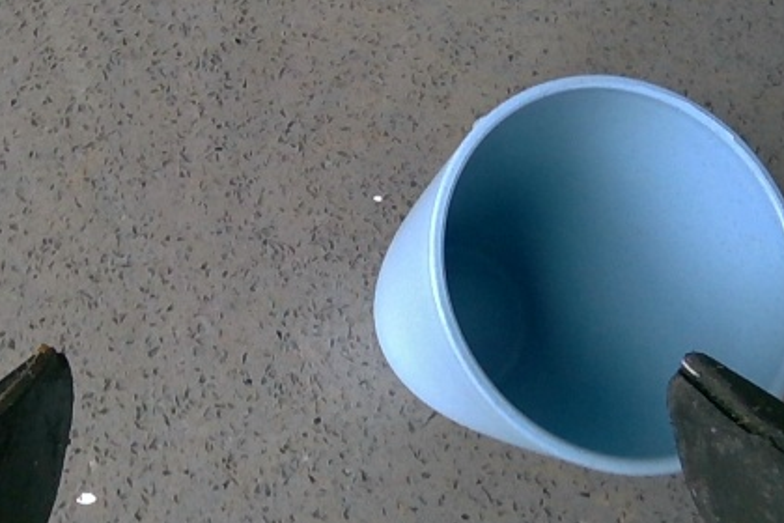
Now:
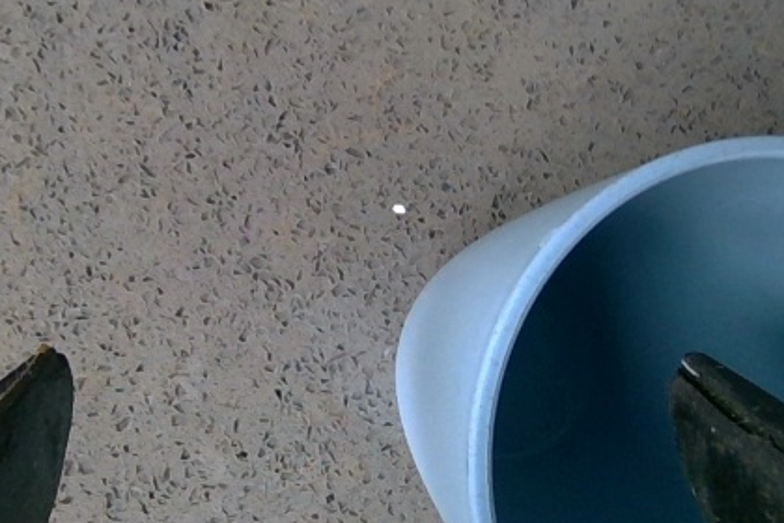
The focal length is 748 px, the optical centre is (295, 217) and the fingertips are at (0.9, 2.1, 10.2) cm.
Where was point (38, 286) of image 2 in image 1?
[93, 238]
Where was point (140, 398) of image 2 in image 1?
[169, 332]
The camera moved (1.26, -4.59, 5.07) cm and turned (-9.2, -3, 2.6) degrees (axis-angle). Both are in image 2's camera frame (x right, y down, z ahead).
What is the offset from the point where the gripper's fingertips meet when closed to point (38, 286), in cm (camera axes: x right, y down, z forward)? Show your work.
In image 1: (93, 238)
Lens distortion: small
Corrected for the turn = (93, 238) rotated by (9.2, 3, -2.6) degrees = (132, 126)
Shift in y = 126 - 286 = -160 px
Pixels from centre = 126 - 217 = -91 px
Depth = (focal length · move down - pixels from centre · move ahead) / shift = (748 · (-4.59) - (-91) · 5.07) / (-160) = (-3433.32 - (-461.37)) / (-160) = -2971.95 / (-160) = 18.6 cm
Right of the camera = (x - centre x) · depth / focal length = (38 - 295) · 18.6 / 748 = -6.4 cm
Down from the camera = (y - centre y) · depth / focal length = (286 - 217) · 18.6 / 748 = 1.7 cm
Offset = (right, down, depth) - fingertips = (-6.4, 1.7, 18.6) - (0.9, 2.1, 10.2) = (-7.3, -0.4, 8.4) cm
Between the fingers? no
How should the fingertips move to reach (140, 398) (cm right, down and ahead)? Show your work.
In image 1: (169, 332)
Lens distortion: small
Corrected for the turn = (169, 332) rotated by (9.2, 3, -2.6) degrees = (213, 215)
Shift in y = 215 - 398 = -183 px
Pixels from centre = 215 - 217 = -2 px
Depth = (focal length · move down - pixels from centre · move ahead) / shift = (748 · (-4.59) - (-2) · 5.07) / (-183) = (-3433.32 - (-10.14)) / (-183) = -3423.18 / (-183) = 18.7 cm
Right of the camera = (x - centre x) · depth / focal length = (140 - 295) · 18.7 / 748 = -3.9 cm
Down from the camera = (y - centre y) · depth / focal length = (398 - 217) · 18.7 / 748 = 4.5 cm
Offset = (right, down, depth) - fingertips = (-3.9, 4.5, 18.7) - (0.9, 2.1, 10.2) = (-4.8, 2.4, 8.5) cm
Between the fingers? no
